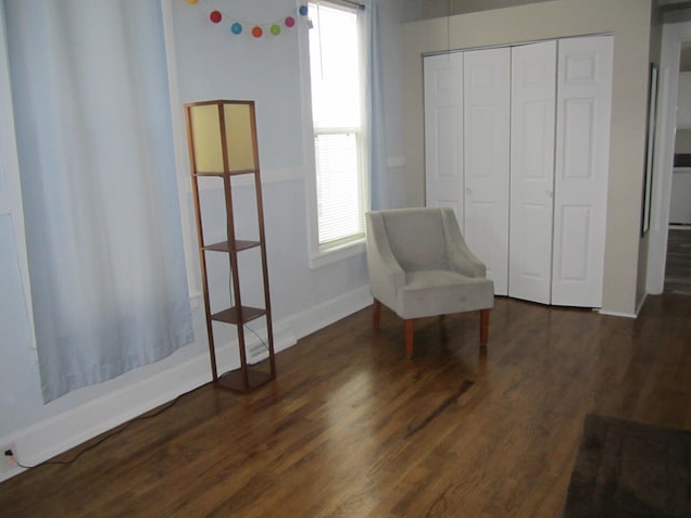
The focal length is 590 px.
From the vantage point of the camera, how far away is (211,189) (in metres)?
3.28

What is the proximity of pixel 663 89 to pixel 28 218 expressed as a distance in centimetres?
438

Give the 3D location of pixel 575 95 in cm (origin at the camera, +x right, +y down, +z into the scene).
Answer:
(162, -116, 418)

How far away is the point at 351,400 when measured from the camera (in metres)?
3.10

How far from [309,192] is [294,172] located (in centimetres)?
20

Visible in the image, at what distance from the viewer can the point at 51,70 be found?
7.93 ft

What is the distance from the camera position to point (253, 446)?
8.75 feet

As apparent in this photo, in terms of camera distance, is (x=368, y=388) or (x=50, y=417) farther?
(x=368, y=388)

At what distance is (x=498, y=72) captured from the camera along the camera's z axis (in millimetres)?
4466

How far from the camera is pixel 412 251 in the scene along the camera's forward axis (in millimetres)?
4125

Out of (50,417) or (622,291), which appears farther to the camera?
(622,291)

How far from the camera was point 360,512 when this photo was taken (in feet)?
7.17

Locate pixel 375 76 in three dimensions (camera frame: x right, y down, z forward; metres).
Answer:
(0.22, -1.37, 4.44)

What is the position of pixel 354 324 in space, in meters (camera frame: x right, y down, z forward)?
(0.07, 0.48, 4.33)

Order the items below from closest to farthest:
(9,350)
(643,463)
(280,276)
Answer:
(643,463) < (9,350) < (280,276)

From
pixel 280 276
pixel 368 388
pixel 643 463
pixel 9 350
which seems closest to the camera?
pixel 643 463

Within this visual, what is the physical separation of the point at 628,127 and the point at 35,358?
3.81 m

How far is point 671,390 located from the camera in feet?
10.1

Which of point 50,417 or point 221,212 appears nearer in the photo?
point 50,417

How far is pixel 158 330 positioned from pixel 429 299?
1.60m

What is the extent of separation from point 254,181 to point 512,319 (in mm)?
2113

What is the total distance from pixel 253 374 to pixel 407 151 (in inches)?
97.8

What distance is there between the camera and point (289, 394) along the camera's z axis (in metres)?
3.18
